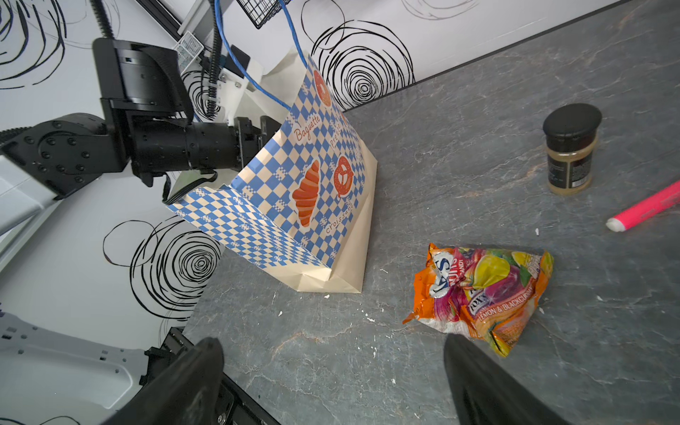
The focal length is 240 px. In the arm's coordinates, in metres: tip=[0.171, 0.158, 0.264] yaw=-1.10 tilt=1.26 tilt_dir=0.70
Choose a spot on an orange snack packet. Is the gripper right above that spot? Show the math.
Orange snack packet: pixel (480, 289)
Where the gripper would land: (470, 397)
Error right in the picture: about 0.050 m
Error up in the picture: about 0.080 m
Picture right, in the arm's axes = (cos(yaw), sin(yaw)) = (cos(-1.10), sin(-1.10)) = (0.454, -0.891)
Picture up, in the arm's axes = (-sin(yaw), cos(yaw)) = (0.891, 0.454)
Move = error right * picture right + error up * picture up = 0.050 * (0.454, -0.891) + 0.080 * (0.891, 0.454) = (0.094, -0.008) m
Goal = tip + move = (0.171, 0.158) + (0.094, -0.008) = (0.265, 0.150) m
Length of the move = sqrt(0.094^2 + (-0.008)^2) = 0.094 m
Lined up (within 0.02 m)? 0.094 >= 0.02, so no
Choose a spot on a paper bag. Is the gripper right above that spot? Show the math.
Paper bag: pixel (291, 213)
Where the gripper would land: (470, 397)
Error right in the picture: about -0.094 m
Error up in the picture: about 0.152 m
Picture right, in the arm's axes = (cos(yaw), sin(yaw)) = (cos(-1.10), sin(-1.10)) = (0.454, -0.891)
Picture up, in the arm's axes = (-sin(yaw), cos(yaw)) = (0.891, 0.454)
Move = error right * picture right + error up * picture up = -0.094 * (0.454, -0.891) + 0.152 * (0.891, 0.454) = (0.093, 0.153) m
Goal = tip + move = (0.171, 0.158) + (0.093, 0.153) = (0.264, 0.311) m
Length of the move = sqrt(0.093^2 + 0.153^2) = 0.179 m
Lined up (within 0.02 m)? 0.179 >= 0.02, so no
